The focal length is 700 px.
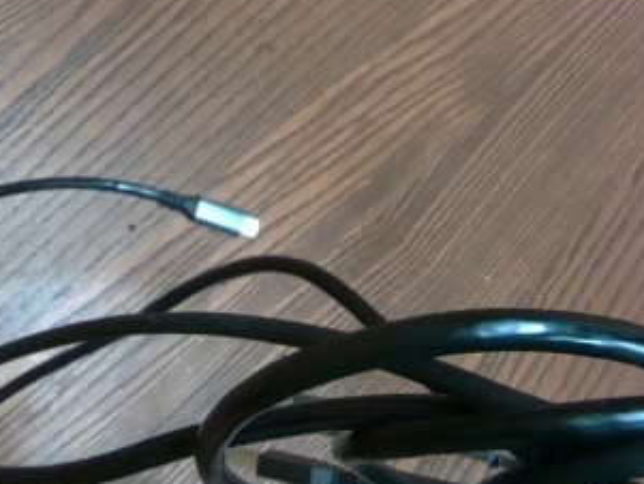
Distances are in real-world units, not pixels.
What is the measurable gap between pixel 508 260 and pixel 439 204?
52mm

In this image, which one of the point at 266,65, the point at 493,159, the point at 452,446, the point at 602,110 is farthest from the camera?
the point at 602,110

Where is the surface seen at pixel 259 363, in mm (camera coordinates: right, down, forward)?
(-32, 60, 349)

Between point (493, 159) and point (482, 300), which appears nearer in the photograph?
point (482, 300)

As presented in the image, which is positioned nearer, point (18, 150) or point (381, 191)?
point (18, 150)

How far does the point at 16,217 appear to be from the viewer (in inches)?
12.27

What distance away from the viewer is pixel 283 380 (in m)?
0.10

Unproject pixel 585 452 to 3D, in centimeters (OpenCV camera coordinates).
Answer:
(3.2, 2.6, 9.4)

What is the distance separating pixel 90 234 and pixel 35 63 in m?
0.09

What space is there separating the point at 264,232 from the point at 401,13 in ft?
0.57

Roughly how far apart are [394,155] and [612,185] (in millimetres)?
156

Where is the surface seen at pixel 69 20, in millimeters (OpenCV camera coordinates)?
(-132, -117, 347)

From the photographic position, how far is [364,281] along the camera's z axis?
0.39m

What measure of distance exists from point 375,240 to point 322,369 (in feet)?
0.98

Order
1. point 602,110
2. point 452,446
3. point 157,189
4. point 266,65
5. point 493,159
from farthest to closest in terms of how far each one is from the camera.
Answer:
point 602,110, point 493,159, point 266,65, point 157,189, point 452,446

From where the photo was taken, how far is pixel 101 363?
1.032 feet

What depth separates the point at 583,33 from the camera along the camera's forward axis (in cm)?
50.4

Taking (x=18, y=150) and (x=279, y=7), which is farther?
(x=279, y=7)

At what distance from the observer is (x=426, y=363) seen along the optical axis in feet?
0.32

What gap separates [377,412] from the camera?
10.4 centimetres

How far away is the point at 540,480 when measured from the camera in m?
0.10

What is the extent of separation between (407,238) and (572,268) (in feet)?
0.37

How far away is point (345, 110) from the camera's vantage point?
1.335 ft
